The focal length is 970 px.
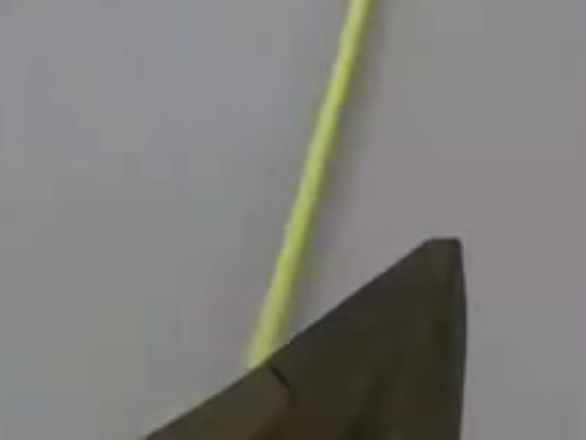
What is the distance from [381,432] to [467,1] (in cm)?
16.1

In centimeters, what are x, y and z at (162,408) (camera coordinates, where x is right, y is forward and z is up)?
(-2.4, 21.4, -3.8)

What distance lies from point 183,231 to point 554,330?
0.268 feet

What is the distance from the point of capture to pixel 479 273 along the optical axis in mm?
207

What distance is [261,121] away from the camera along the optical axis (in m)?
0.218

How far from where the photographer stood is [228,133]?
0.219m

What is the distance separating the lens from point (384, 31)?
21.7 centimetres

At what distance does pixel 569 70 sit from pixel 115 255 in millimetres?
106

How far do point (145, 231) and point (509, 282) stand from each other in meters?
0.078

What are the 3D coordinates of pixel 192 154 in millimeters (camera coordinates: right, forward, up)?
(-20, 220, 15)

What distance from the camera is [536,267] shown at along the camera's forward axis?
20.5 centimetres

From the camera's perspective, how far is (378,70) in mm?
216

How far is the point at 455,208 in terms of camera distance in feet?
0.688

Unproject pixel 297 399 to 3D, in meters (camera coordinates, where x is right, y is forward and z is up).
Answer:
(0.001, 0.071, -0.012)

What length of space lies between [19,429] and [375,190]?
0.085 m

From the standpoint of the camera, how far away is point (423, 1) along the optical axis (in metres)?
0.216

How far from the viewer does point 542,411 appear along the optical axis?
7.94 inches
